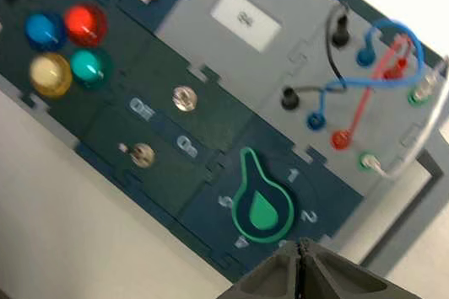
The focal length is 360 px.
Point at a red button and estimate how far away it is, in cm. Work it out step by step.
Location: (86, 24)
Endpoints: (66, 25), (106, 25)
Apparent span = 106 - 66 = 40 px
Physical span ≈ 2.8 cm
Distance = focal length × physical span / apparent span = 360 × 2.8 / 40 = 25.2 cm
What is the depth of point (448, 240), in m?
0.33
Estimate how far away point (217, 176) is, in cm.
26.5
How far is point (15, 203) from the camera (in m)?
0.38
